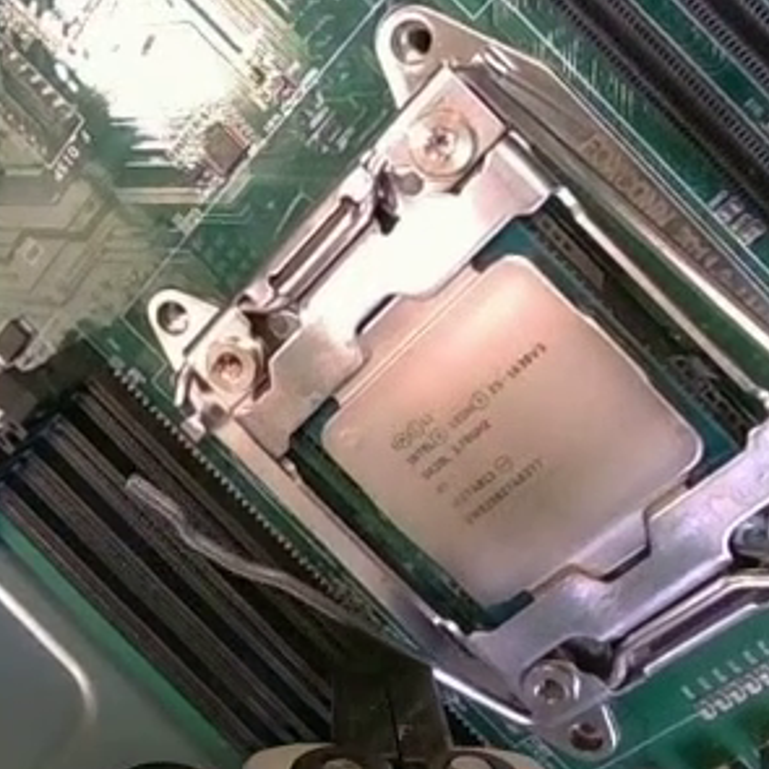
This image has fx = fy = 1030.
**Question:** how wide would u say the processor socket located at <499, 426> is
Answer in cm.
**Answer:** About 5.0 cm across.

